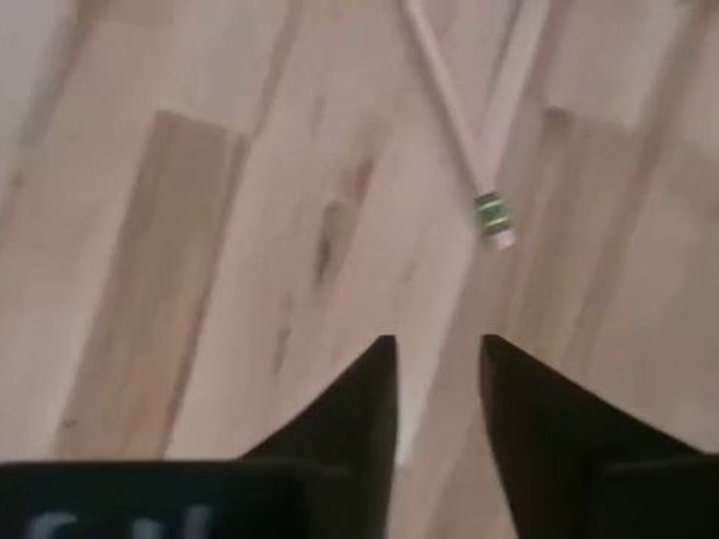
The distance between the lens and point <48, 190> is 20.0 centimeters.
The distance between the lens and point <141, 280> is 19.3 centimeters.
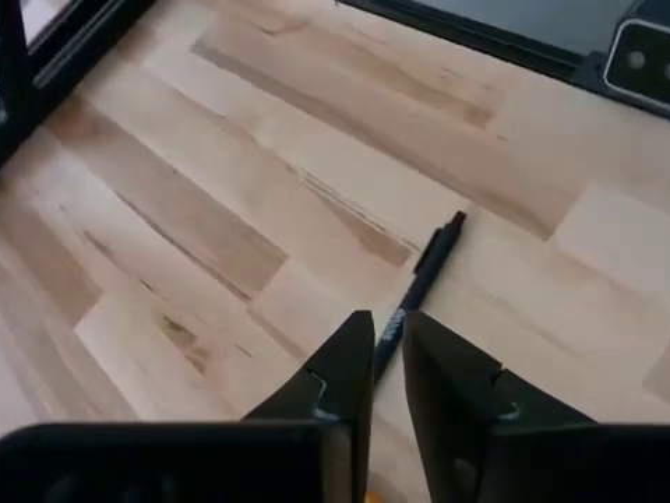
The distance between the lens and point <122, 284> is 31.6 centimeters.
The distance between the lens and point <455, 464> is 6.7 centimeters.
